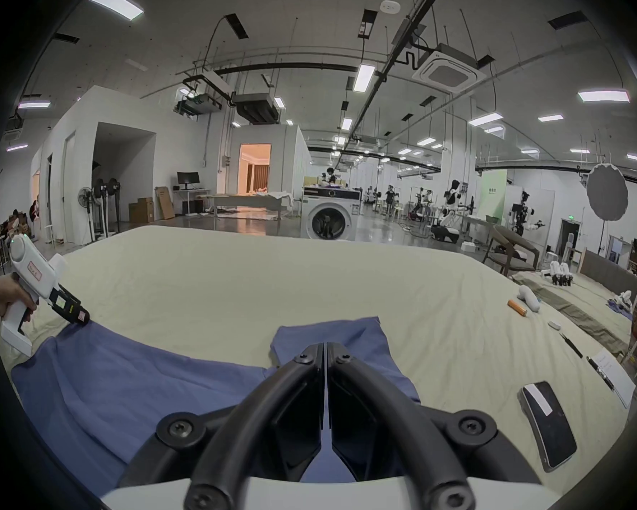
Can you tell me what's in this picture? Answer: A wide-angle view from a black gripper shows a blue cloth on a pale sheet, with a hand holding a white gripper device at the left and a large room with a front-loading washing machine behind.
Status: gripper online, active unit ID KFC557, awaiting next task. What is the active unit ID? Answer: The active unit ID is KFC557.
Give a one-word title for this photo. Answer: Workspace
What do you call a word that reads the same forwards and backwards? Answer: A palindrome
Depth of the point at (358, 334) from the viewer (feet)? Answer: Around 1 foot
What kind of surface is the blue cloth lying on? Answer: A bed-like surface with a pale cream sheet
